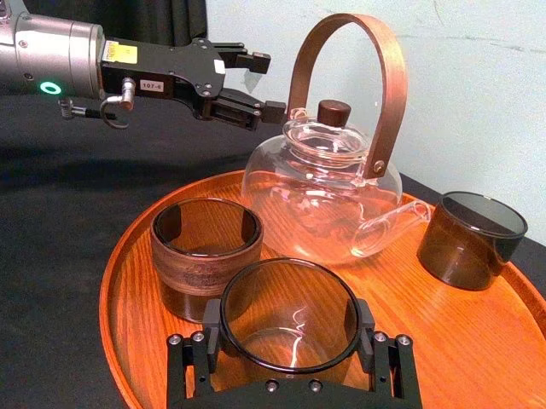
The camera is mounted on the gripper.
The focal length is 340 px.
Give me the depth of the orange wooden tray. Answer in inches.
approx. 9.2 inches

